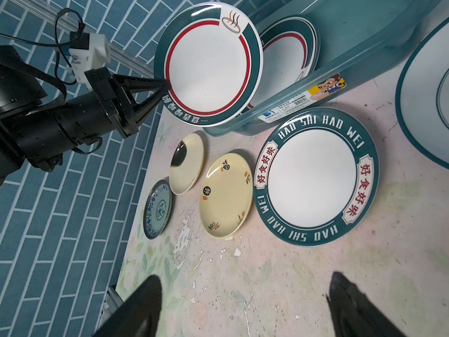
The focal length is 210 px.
lateral correction for the red-and-green banded plate at <210, 53>: Left: 0.050 m.
the plastic bin at <366, 6> offset from the jaw tips along pointing direction: 0.324 m.
jaw alignment to the plastic bin at <366, 6>: Right: 0.191 m, then up: 0.140 m.
wrist image vertical delta from the tool axis to the red-and-green banded plate at <210, 53>: Up: 0.080 m.
axial distance tip to the red-and-green banded plate at <210, 53>: 0.319 m.
